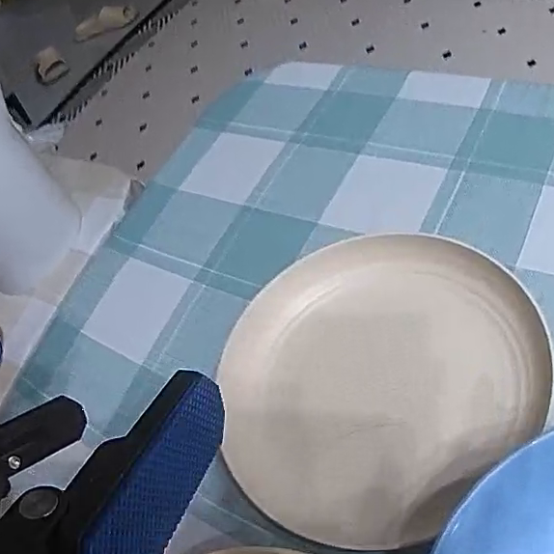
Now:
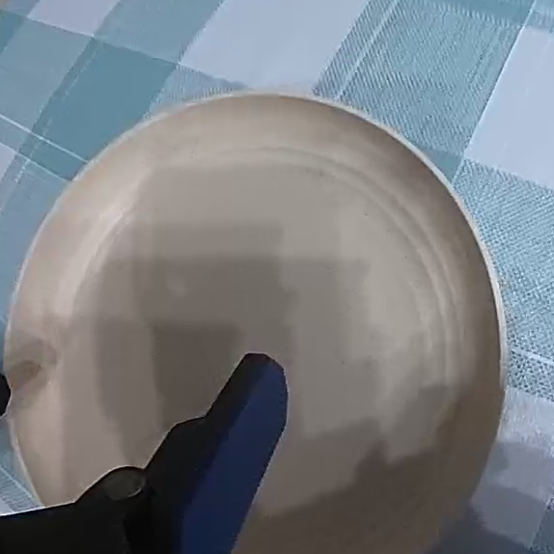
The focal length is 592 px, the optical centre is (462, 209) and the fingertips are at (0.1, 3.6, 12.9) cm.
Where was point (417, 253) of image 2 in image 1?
[500, 326]
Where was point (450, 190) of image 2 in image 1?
[519, 283]
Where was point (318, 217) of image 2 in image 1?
[435, 308]
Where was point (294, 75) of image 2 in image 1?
[401, 226]
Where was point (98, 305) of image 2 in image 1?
[294, 374]
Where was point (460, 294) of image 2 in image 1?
[528, 347]
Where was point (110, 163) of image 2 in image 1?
[292, 279]
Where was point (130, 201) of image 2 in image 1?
[313, 300]
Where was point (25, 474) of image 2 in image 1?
[237, 500]
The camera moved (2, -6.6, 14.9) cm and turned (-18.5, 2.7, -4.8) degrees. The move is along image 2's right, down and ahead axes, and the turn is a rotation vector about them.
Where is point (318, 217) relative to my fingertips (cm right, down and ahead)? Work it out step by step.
Match in image 1: (435, 308)
Lens distortion: small
With the camera's turn undone = (435, 308) rotated by (18.5, -2.7, 4.8) degrees = (407, 112)
Disparity in y = 112 - 217 = -105 px
Pixels from centre = 112 - 209 = -97 px
Depth = (focal length * move down - pixels from centre * move ahead) / disparity = (592 * (-6.6) - (-97) * 14.9) / (-105) = (-3907.2 - (-1445.3)) / (-105) = -2461.9 / (-105) = 23.4 cm
Right of the camera: about -5.9 cm
Down from the camera: about 0.3 cm
From the fingertips = (right, down, depth) - fingertips = (-5.9, 0.3, 23.4) - (0.1, 3.6, 12.9) = (-6.0, -3.3, 10.5) cm
Is that point where the fingertips would close? no
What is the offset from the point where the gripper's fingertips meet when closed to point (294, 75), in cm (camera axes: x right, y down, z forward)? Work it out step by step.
Match in image 1: (401, 226)
Lens distortion: too large to triangulate
Depth by eye: about 26.6 cm
Right of the camera: about -7.9 cm
Down from the camera: about -6.3 cm
From the fingertips = (right, down, depth) - fingertips = (-7.9, -6.3, 26.6) - (0.1, 3.6, 12.9) = (-8.0, -9.9, 13.7) cm
Is that point where the fingertips would close? no
